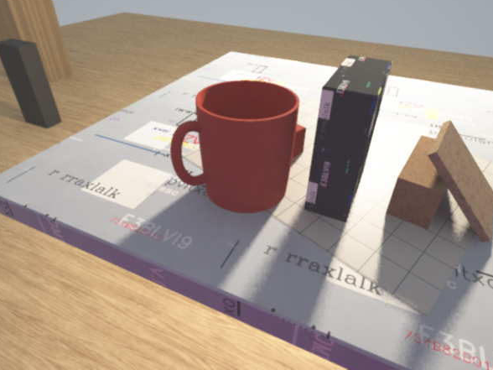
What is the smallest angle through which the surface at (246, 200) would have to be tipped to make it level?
86°
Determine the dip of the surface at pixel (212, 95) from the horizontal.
90°
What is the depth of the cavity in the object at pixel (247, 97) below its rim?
4 inches
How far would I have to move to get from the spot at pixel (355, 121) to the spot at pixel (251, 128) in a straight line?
3 inches
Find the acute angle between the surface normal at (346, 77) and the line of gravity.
0°
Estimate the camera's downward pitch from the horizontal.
37°
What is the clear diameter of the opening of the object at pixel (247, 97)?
3 inches
